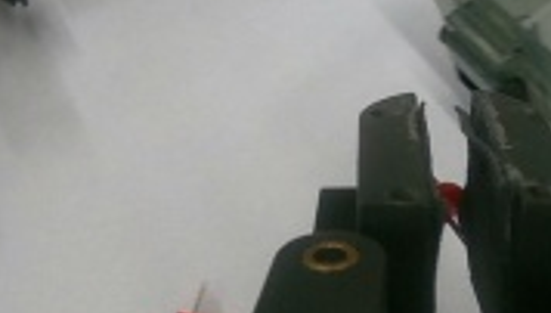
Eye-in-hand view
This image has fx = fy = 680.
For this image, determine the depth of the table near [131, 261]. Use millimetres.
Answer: Around 210 mm.
